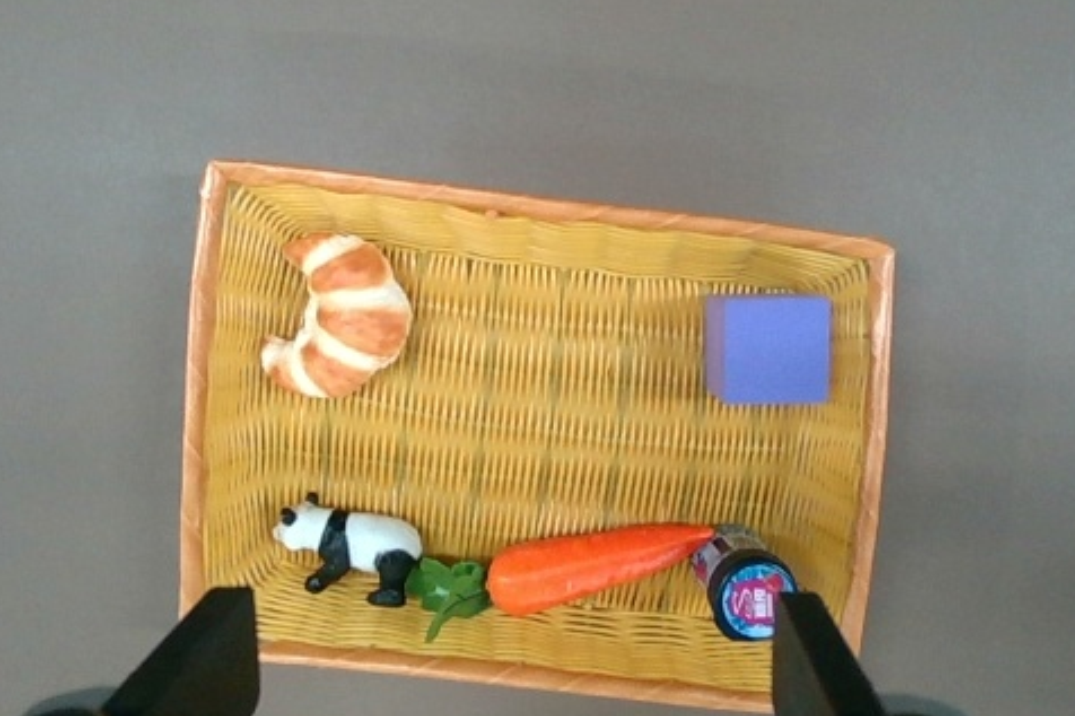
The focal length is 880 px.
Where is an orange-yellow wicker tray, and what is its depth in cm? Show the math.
Location: (543, 229)
Edge pixels: (185, 403), (881, 481)
Apparent size = √((881 − 185)² + (481 − 403)²) = 700 px
True size ≈ 39.6 cm
Depth = focal length × true size / apparent size = 880 × 39.6 / 700 = 49.8 cm
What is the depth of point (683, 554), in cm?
54.2
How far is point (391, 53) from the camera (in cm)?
54.6
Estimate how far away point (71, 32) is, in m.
0.539
